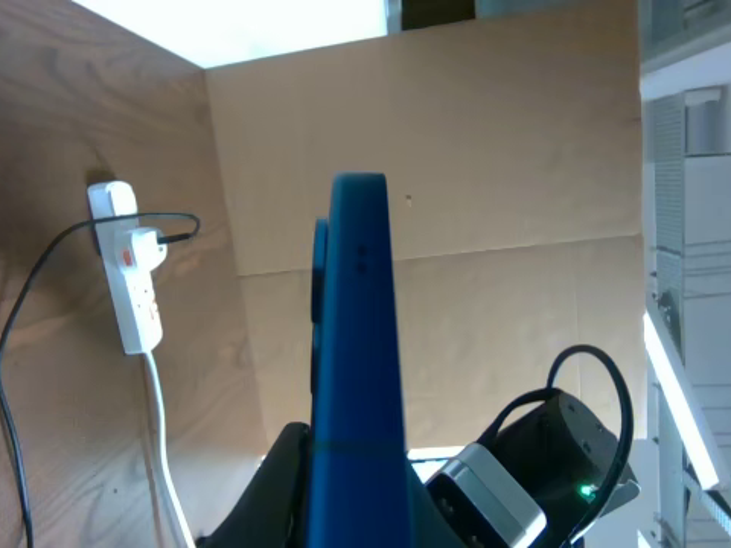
**Question:** How much deeper does the surface at 131,524 sit in the image than the phone near 358,350?
**Answer:** 0.483 m

**Question:** Need the closer of the socket near 133,273 and the cardboard wall near 463,181 to the camera.
**Answer:** the socket

**Question:** Is the surface at 661,274 nearer to the camera than the surface at 704,25, or the other way round?
**Answer:** the surface at 704,25

**Question:** The surface at 523,300 or the surface at 47,23: which one is farther away from the camera?
**Answer:** the surface at 523,300

**Question:** Now find how far the cardboard wall near 463,181 is from the socket near 133,273.
**Answer:** 0.589 m

